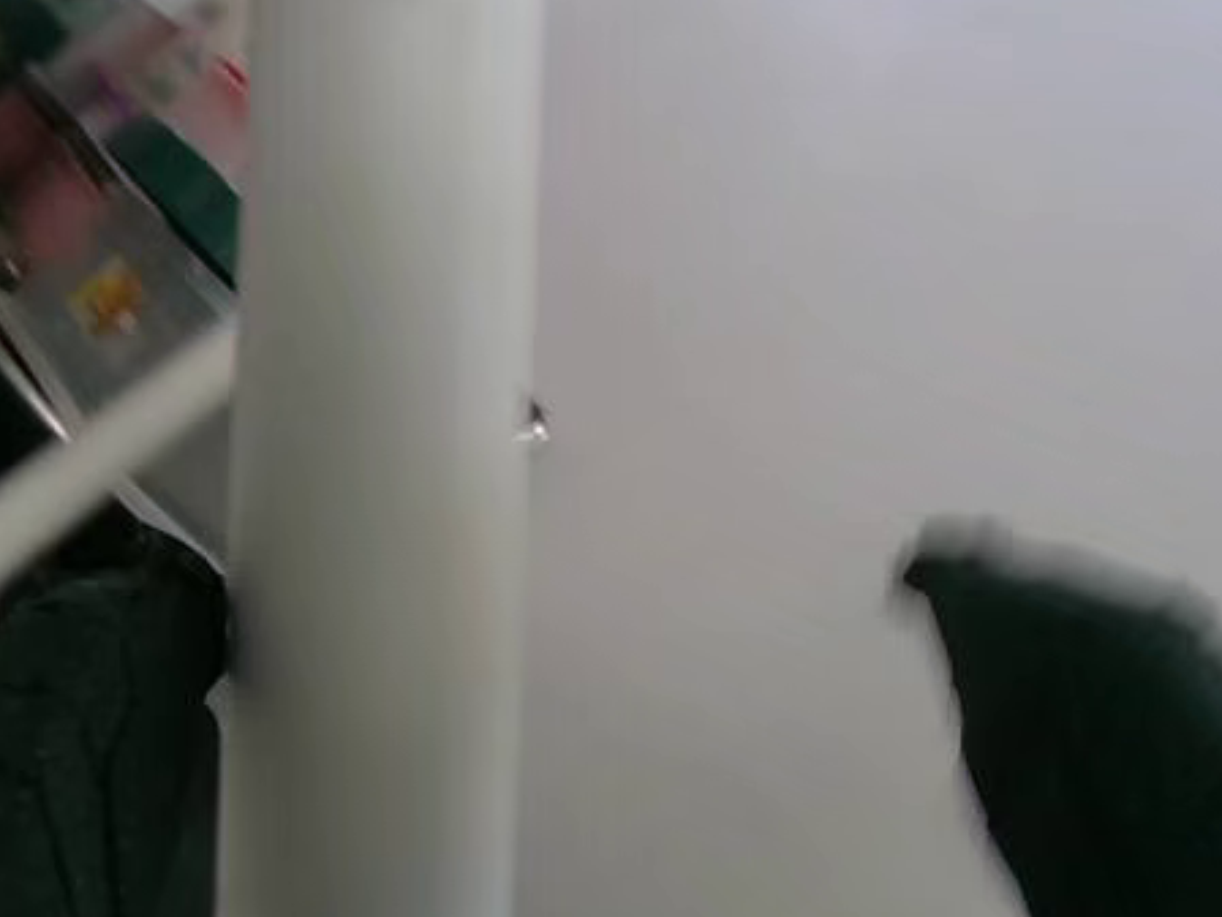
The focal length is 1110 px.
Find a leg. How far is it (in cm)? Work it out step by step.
Position in the image: (382, 469)
Opposite edges: (233, 460), (527, 470)
Size in pixels = sqrt((527 - 233)^2 + (470 - 460)^2) = 294 px
True size: about 2.7 cm
Distance = focal length * true size / size in pixels = 1110 * 2.7 / 294 = 10.2 cm
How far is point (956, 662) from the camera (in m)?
0.092
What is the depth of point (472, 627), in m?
0.097
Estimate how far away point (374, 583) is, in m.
0.094
